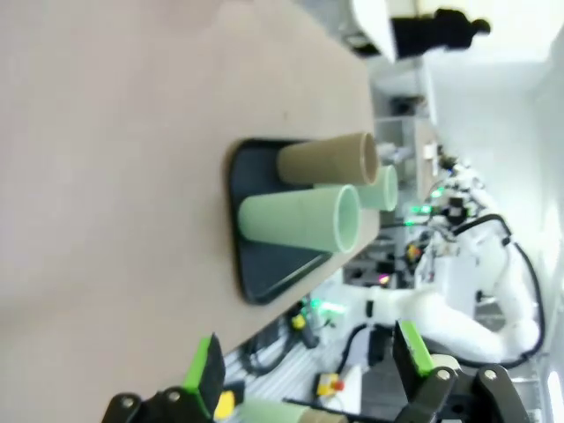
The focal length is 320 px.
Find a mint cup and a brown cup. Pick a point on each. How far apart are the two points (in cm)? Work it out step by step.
Mint cup: pixel (318, 219), depth: about 39.1 cm
Brown cup: pixel (345, 159), depth: about 47.1 cm
Difference across the image: about 10.4 cm
Depth difference = 47.1 - 39.1 = 8.0 cm
Distance = sqrt(difference across the image^2 + depth difference^2) = sqrt(10.4^2 + 8.0^2) = 13.1 cm
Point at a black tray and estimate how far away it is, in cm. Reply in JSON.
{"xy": [269, 268], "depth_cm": 53.9}
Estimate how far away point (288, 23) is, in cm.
57.9
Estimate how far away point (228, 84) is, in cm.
44.3
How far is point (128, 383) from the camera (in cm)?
30.7
